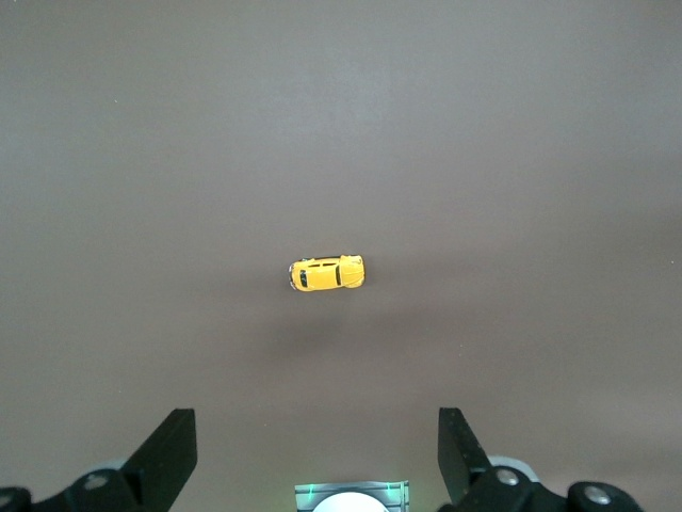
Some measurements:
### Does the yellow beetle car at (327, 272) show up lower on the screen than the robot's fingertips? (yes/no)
No.

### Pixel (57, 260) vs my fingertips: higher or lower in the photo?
Higher.

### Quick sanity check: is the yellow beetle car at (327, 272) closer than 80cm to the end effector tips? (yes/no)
Yes.

